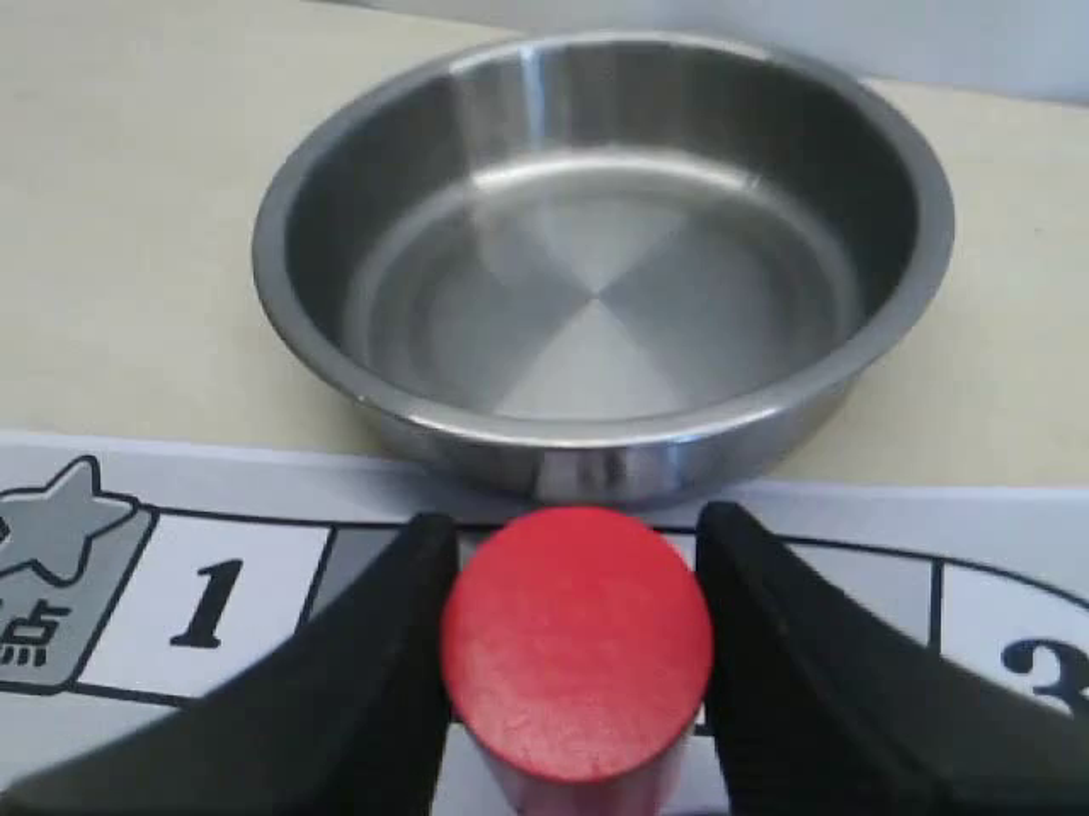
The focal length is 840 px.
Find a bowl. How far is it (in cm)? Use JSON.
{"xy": [596, 255], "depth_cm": 27.2}
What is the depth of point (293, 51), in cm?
38.5
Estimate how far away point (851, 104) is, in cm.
24.1
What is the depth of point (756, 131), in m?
0.274
